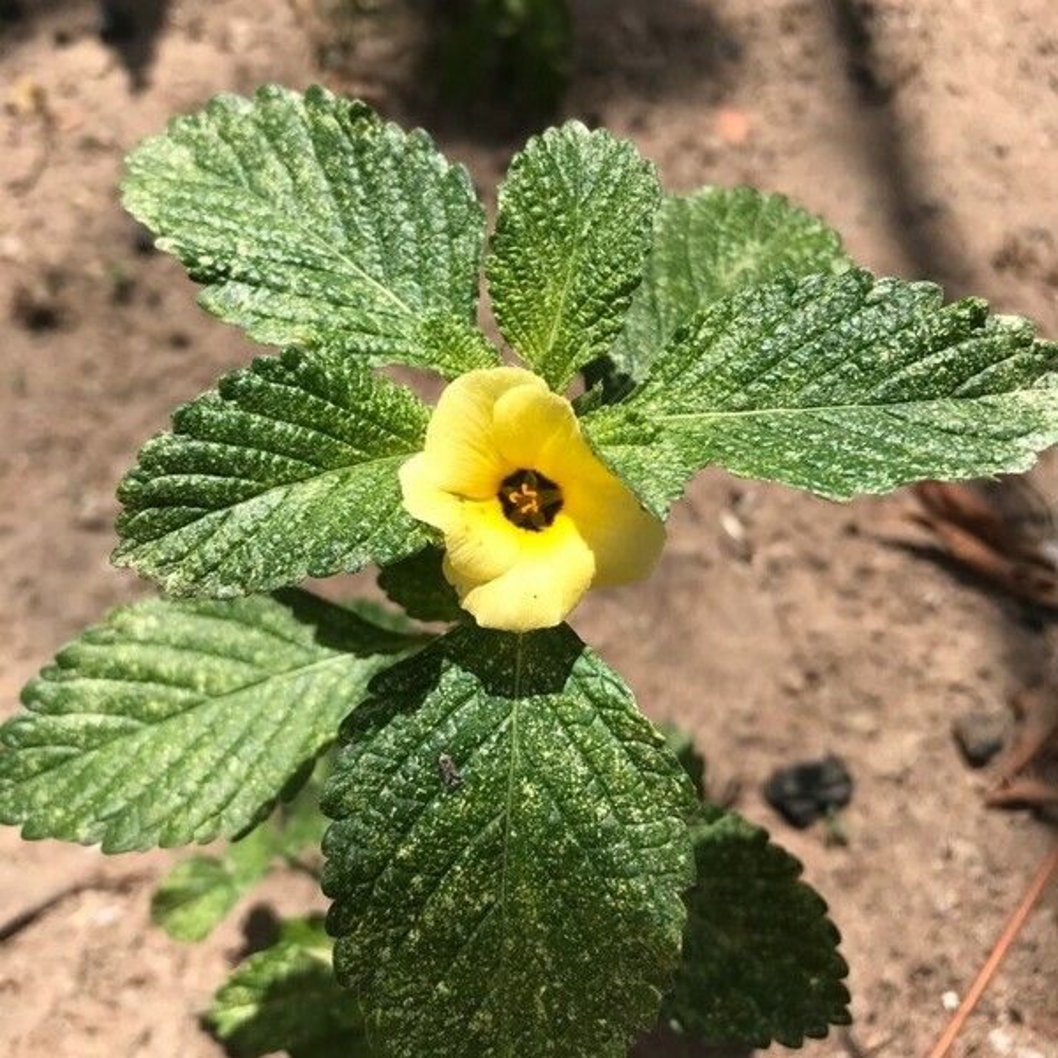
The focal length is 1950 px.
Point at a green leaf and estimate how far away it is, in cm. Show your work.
Location: (506, 850)
Edge pixels: (496, 635), (514, 1051)
Span in pixels = sqrt((514 - 496)**2 + (1051 - 635)**2) = 416 px
Actual span ~ 6.1 cm
Distance from the camera = focal length * actual span / span in pixels = 1950 * 6.1 / 416 = 28.6 cm
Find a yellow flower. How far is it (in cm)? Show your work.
Location: (524, 501)
Edge pixels: (447, 388), (584, 589)
Span in pixels = sqrt((584 - 447)**2 + (589 - 388)**2) = 243 px
Actual span ~ 3.4 cm
Distance from the camera = focal length * actual span / span in pixels = 1950 * 3.4 / 243 = 27.3 cm
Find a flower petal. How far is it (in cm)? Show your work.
Location: (535, 582)
Edge pixels: (478, 623), (586, 545)
Span in pixels = sqrt((586 - 478)**2 + (623 - 545)**2) = 133 px
Actual span ~ 1.9 cm
Distance from the camera = focal length * actual span / span in pixels = 1950 * 1.9 / 133 = 27.9 cm
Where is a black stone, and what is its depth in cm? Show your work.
Location: (808, 789)
Edge pixels: (767, 801), (850, 776)
Span in pixels = sqrt((850 - 767)**2 + (801 - 776)**2) = 87 px
Actual span ~ 2.1 cm
Distance from the camera = focal length * actual span / span in pixels = 1950 * 2.1 / 87 = 47.1 cm
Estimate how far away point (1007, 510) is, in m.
0.50
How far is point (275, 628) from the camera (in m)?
0.34
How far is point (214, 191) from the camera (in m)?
0.30
